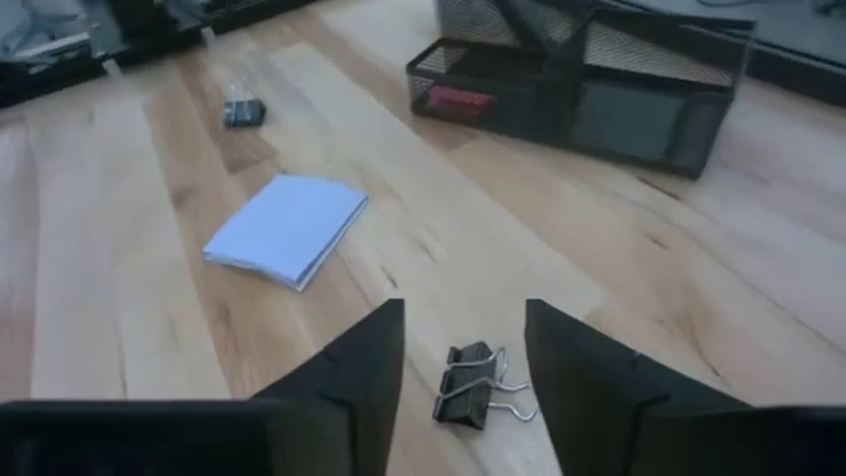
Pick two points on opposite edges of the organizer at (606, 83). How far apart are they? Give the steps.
Real span ≈ 21.5 cm
Edges: (440, 38), (731, 101)
Span in the image = √((731 − 440)² + (101 − 38)²) = 298 px
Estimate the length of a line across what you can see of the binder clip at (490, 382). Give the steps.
Real span ≈ 3.5 cm
Edges: (482, 428), (497, 349)
Span in the image = √((497 − 482)² + (428 − 349)²) = 80 px
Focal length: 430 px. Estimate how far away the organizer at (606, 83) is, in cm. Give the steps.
Depth = focal length × real span ÷ span in the image = 430 × 21.5 ÷ 298 = 31.0 cm
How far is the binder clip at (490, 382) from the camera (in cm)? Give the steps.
Depth = focal length × real span ÷ span in the image = 430 × 3.5 ÷ 80 = 18.8 cm
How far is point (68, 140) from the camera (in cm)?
37.9
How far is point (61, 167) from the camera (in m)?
0.352
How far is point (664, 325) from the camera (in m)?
0.195
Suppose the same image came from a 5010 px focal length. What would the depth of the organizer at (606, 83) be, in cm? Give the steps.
Depth = focal length × real span ÷ span in the image = 5010 × 21.5 ÷ 298 = 361.5 cm
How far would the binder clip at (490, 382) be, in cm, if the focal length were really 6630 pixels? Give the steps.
Depth = focal length × real span ÷ span in the image = 6630 × 3.5 ÷ 80 = 290.1 cm
